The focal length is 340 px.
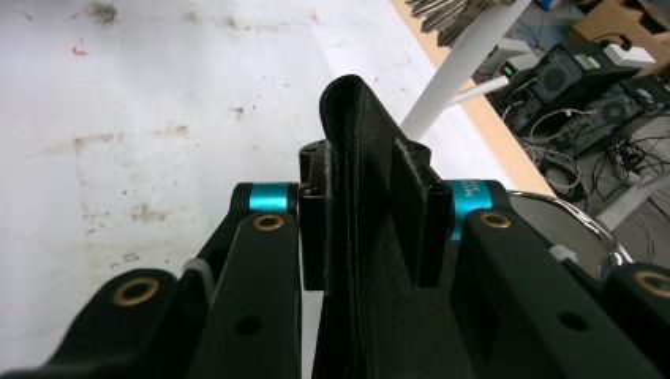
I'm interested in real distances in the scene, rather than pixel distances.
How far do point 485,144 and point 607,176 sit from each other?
1.555 meters

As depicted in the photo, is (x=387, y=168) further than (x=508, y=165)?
No

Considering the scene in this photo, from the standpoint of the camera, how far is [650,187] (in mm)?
1358

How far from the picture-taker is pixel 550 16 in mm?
2130

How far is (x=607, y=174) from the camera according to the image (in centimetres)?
152.5

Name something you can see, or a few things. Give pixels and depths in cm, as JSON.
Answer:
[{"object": "flat black strip", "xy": [359, 142], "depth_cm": 11.0}]

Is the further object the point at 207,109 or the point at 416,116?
the point at 207,109

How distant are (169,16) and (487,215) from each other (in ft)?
1.185

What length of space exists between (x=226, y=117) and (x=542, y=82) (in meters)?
1.412

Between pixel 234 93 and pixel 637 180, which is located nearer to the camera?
pixel 234 93

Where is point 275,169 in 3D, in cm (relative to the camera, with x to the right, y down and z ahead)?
(-4.7, -1.5, 27.6)

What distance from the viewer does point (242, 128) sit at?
0.287 metres

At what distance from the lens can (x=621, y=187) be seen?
1.480 meters

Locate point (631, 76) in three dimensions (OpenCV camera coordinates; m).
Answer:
(1.135, -0.431, 1.306)

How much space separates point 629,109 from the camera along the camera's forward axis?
124.9cm

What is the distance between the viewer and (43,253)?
0.657ft

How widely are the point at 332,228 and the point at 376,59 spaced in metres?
0.343

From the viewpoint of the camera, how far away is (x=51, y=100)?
25.0cm
